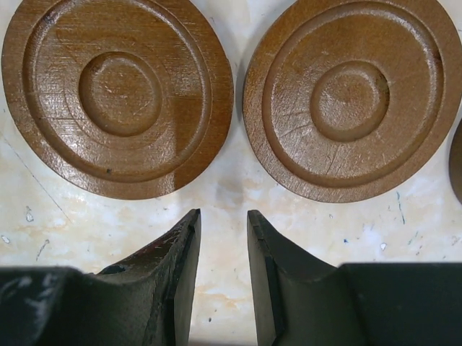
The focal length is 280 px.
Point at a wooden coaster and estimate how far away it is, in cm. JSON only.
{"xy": [119, 84], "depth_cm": 14.0}
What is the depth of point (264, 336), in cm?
8.2
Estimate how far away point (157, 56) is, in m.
0.13
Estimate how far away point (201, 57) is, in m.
0.13
